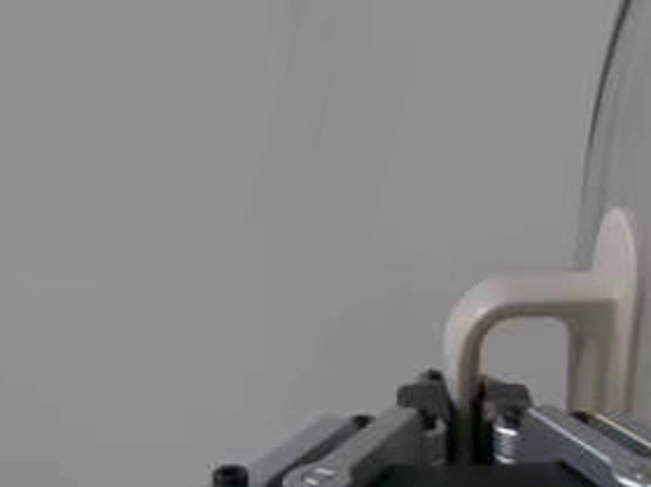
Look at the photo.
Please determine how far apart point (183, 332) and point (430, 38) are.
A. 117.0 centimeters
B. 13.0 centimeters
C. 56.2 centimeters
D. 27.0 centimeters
D
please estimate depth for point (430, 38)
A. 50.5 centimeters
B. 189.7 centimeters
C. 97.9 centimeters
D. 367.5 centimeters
A
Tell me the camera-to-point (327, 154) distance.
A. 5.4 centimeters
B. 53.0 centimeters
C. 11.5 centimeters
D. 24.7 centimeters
B
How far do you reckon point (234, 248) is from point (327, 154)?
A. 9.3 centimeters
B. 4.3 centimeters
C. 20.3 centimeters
A
